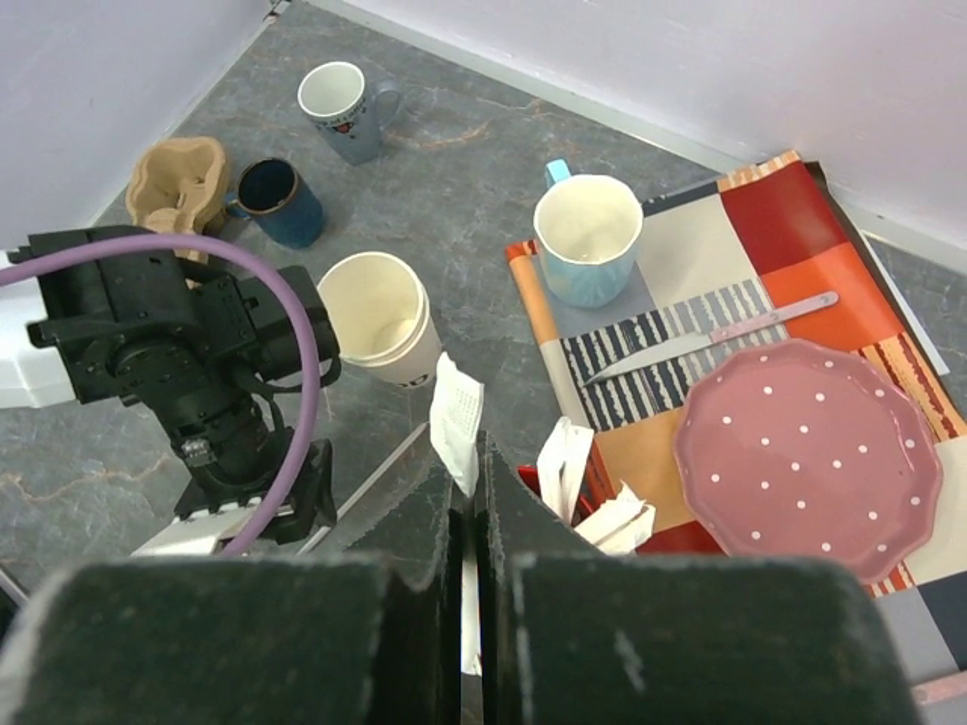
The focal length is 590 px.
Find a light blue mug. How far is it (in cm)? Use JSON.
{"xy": [586, 239], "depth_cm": 53.2}
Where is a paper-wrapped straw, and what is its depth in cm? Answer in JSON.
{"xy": [458, 417], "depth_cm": 9.8}
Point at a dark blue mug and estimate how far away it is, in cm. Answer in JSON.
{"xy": [275, 201], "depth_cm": 60.3}
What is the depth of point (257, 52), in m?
0.74
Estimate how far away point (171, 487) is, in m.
0.56
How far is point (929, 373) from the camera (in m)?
0.48
